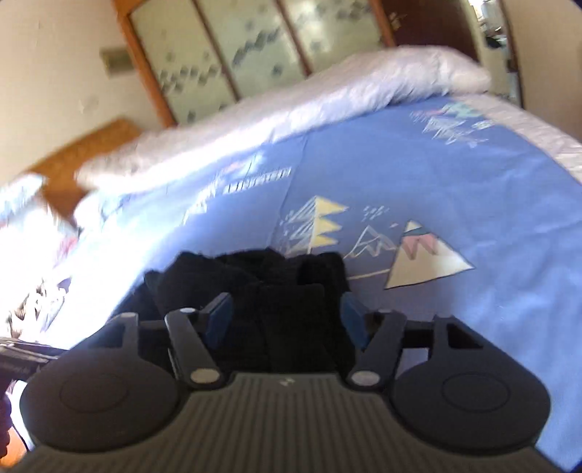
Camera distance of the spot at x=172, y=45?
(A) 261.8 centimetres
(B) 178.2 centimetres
(B) 178.2 centimetres
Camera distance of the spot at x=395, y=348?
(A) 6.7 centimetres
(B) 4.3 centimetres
(A) 6.7 centimetres
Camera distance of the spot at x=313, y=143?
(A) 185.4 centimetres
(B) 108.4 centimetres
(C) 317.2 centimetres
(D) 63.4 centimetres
(D) 63.4 centimetres
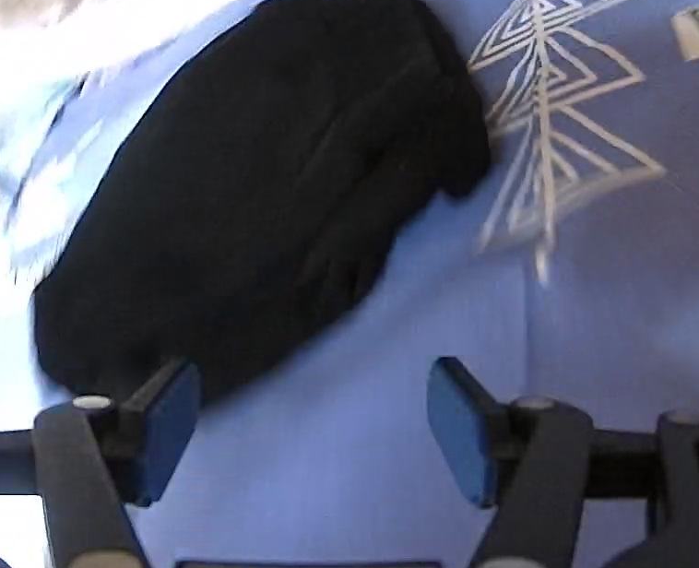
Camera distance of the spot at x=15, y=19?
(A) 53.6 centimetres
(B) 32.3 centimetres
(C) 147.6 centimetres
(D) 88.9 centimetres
(D) 88.9 centimetres
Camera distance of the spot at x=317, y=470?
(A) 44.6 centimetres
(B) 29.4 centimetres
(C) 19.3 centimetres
(B) 29.4 centimetres
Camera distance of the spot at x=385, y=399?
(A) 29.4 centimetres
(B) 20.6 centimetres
(A) 29.4 centimetres
